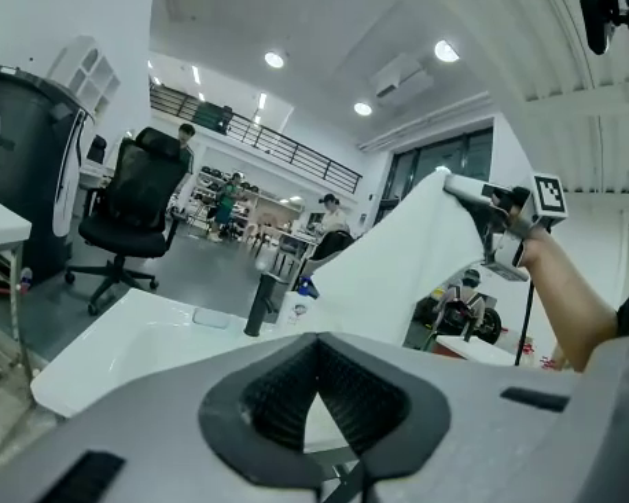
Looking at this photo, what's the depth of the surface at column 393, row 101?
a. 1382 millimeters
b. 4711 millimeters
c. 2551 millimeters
b
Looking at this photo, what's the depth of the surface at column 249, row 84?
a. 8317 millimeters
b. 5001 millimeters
b
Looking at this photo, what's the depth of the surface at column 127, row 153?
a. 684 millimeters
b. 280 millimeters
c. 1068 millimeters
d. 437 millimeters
c
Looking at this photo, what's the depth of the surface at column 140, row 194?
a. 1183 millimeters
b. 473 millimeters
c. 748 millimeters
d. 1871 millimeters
a
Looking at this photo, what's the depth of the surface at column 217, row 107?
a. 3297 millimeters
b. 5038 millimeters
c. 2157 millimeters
b
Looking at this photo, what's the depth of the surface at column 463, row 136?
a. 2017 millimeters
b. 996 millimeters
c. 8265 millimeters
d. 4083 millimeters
d
